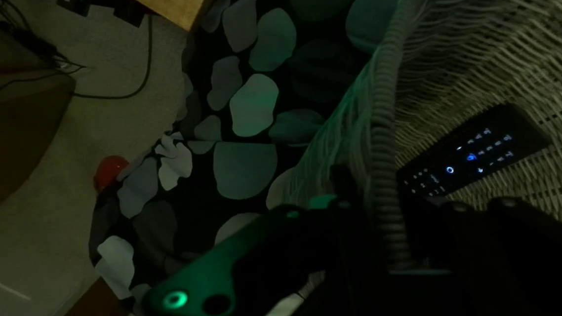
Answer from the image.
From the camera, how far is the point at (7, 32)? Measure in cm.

116.1 cm

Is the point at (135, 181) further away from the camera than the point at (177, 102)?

no

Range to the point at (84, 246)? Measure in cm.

148.5 cm

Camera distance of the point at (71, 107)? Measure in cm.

129.6 cm

